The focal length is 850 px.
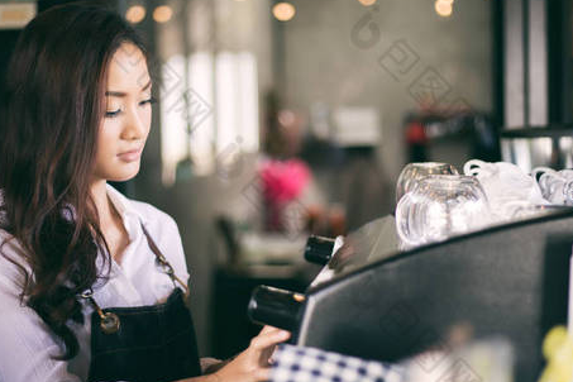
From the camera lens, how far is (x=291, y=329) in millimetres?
1031

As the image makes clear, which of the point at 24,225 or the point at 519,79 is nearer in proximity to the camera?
the point at 24,225

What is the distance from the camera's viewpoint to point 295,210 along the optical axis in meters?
6.16

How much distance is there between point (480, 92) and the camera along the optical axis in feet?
22.0

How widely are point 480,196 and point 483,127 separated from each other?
491cm

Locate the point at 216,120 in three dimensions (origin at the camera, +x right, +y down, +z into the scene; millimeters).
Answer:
(-382, -386, 4666)

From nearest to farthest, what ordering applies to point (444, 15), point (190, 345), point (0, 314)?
point (0, 314), point (190, 345), point (444, 15)

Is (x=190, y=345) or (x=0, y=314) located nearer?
(x=0, y=314)

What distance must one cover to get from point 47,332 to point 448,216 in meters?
0.66

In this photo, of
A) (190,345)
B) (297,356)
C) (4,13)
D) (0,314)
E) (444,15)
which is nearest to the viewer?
(297,356)

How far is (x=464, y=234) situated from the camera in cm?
96

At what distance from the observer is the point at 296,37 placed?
6.88 metres

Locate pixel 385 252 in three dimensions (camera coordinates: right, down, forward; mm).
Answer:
(141, 88, 1213)

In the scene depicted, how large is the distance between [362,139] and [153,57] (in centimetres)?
348

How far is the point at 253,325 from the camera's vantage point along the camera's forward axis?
4143 millimetres

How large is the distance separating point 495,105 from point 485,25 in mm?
4222

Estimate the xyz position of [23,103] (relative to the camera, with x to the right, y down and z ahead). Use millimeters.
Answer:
(-465, -156, 1498)

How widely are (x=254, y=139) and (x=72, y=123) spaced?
4507 mm

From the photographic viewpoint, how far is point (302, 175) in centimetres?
607

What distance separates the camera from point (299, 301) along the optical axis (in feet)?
3.34

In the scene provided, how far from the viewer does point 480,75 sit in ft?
21.9

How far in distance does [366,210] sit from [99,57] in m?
4.71

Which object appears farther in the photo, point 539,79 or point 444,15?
point 444,15
